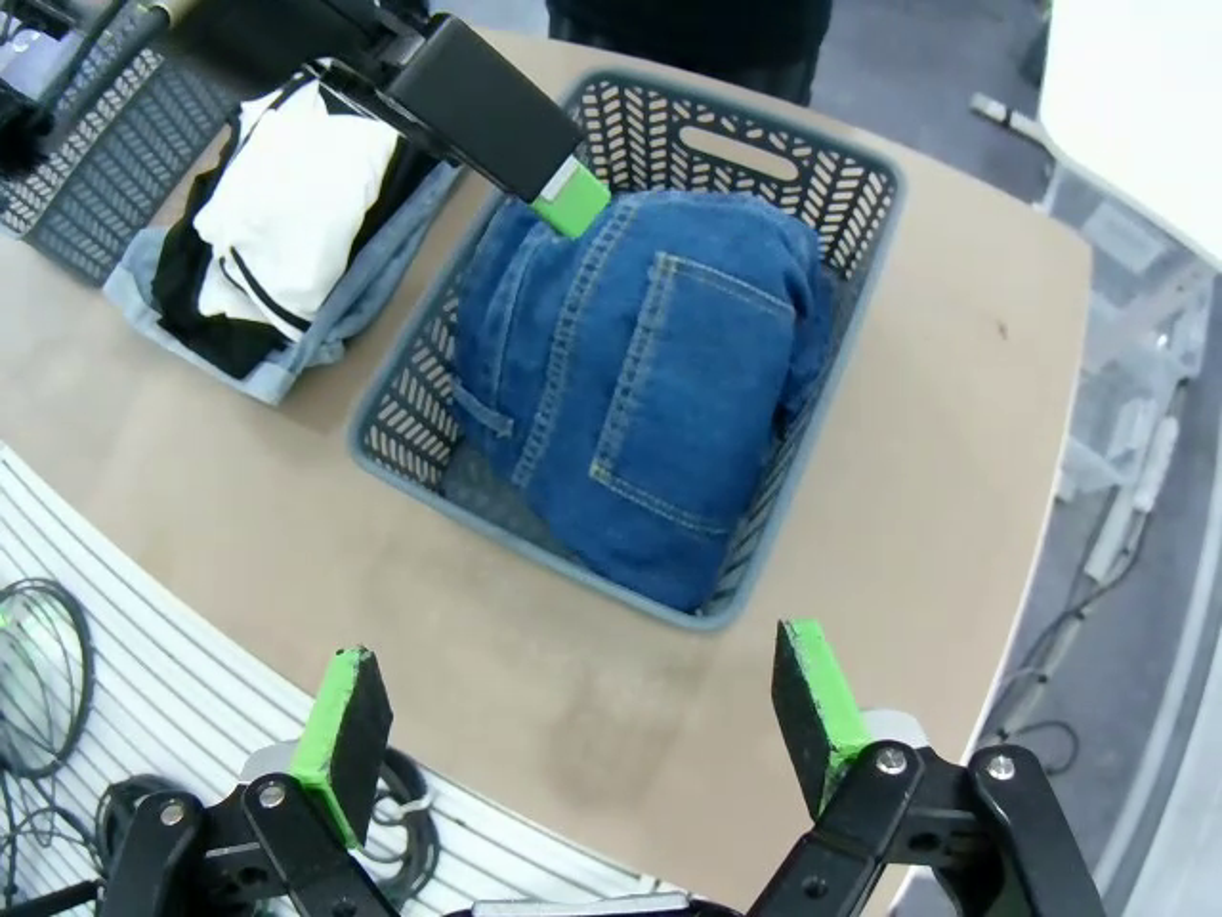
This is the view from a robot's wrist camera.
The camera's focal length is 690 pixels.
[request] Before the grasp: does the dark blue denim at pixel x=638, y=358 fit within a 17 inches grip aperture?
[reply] yes
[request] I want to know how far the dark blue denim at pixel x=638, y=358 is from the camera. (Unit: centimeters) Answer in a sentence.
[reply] Seen from the camera, the dark blue denim at pixel x=638, y=358 lies at a depth of 35.2 centimeters.
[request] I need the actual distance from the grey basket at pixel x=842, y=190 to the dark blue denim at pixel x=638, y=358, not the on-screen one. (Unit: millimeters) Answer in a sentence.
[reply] The 3D distance between the grey basket at pixel x=842, y=190 and the dark blue denim at pixel x=638, y=358 comes to 195 millimeters.
